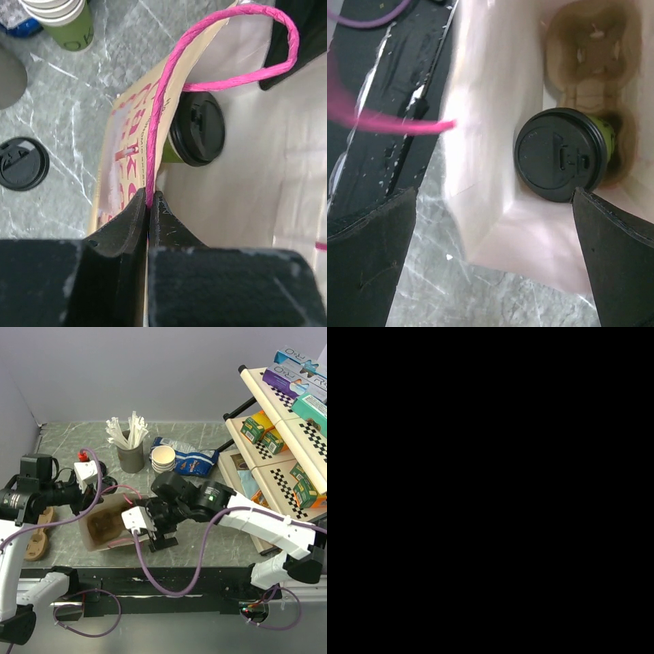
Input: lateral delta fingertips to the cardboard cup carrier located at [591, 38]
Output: Should be 10.7 cm right.
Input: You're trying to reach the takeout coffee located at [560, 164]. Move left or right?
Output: The answer is right.
